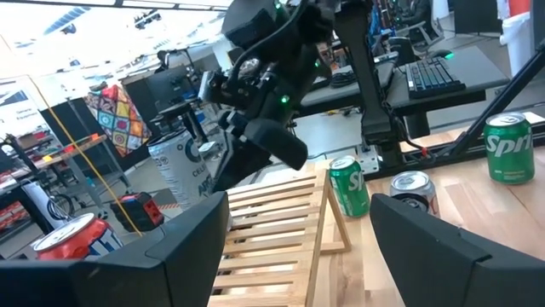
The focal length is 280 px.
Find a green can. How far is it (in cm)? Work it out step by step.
Pixel: (507, 128)
Endpoints: (506, 112), (512, 183)
Apparent size = √((512 - 506)² + (183 - 112)²) = 71 px
Real size ≈ 12.9 cm
Depth = focal length × real size / apparent size = 280 × 12.9 / 71 = 50.9 cm
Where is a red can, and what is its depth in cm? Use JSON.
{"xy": [83, 239], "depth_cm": 26.2}
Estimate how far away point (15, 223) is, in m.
3.571
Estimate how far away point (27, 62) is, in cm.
432.9
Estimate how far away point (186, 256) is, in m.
0.067
